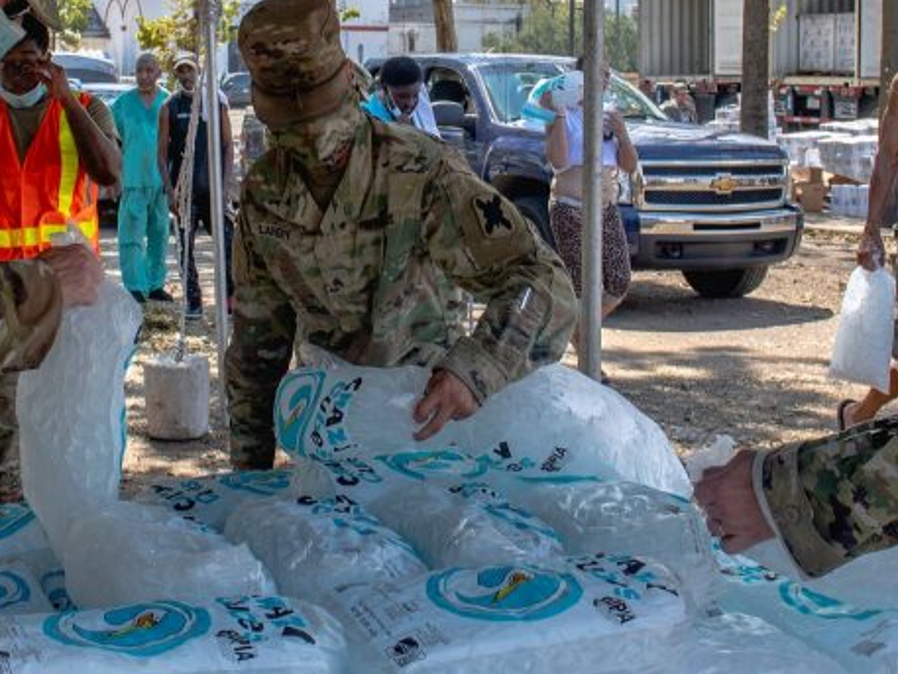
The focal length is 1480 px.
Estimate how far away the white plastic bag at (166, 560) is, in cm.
227.0
